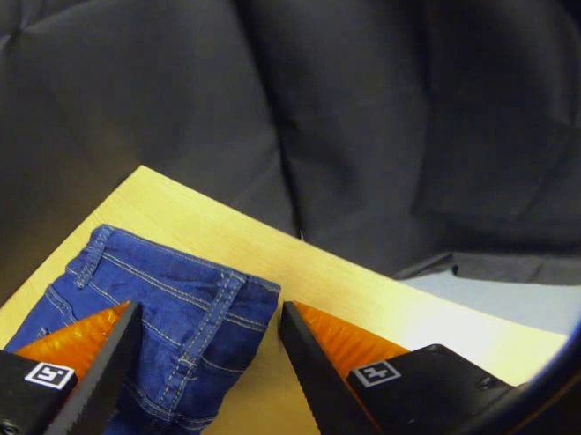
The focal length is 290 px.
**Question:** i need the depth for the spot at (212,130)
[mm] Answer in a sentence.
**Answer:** The spot at (212,130) is at a depth of 349 millimetres.

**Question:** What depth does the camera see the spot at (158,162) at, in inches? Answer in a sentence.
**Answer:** In this image, the depth of the spot at (158,162) is roughly 12 inches.

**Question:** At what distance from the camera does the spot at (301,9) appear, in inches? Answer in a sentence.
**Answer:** The spot at (301,9) has a depth from the camera of 11 inches.

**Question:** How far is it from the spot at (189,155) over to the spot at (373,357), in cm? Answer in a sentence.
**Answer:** The direct distance between the spot at (189,155) and the spot at (373,357) works out to 33 centimetres.

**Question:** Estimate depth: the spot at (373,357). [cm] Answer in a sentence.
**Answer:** The spot at (373,357) is at a depth of 10 centimetres.

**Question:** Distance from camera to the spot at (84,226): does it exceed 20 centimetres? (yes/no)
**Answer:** Yes

